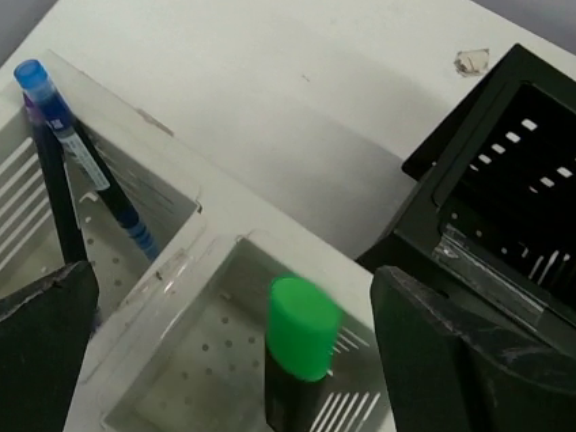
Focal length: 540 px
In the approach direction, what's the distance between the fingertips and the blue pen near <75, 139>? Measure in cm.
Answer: The blue pen near <75, 139>: 6.2 cm.
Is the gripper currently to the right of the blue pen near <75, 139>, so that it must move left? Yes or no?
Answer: Yes
